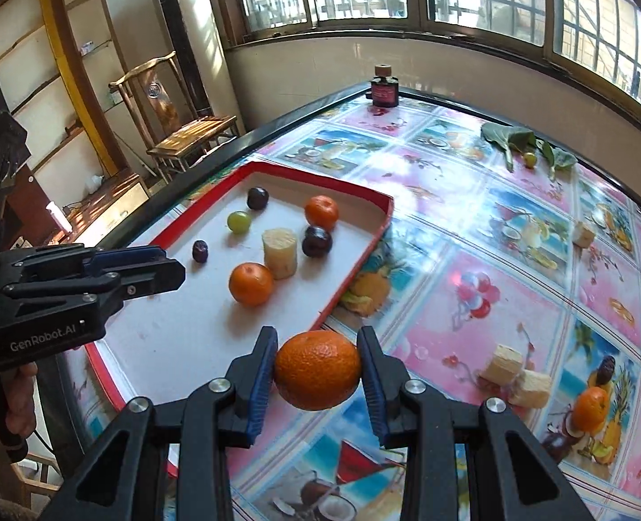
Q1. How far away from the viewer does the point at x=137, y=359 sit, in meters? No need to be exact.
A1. Approx. 0.20 m.

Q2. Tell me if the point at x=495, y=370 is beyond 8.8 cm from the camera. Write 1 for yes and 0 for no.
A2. 1

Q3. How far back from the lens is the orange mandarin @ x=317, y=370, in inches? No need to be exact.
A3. Approx. 4 in.

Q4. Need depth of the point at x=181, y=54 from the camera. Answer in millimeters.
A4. Approx. 1178 mm.

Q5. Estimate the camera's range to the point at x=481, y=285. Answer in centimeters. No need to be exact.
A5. Approx. 21 cm.

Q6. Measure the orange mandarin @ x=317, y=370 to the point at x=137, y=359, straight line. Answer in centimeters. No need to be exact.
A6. Approx. 21 cm.

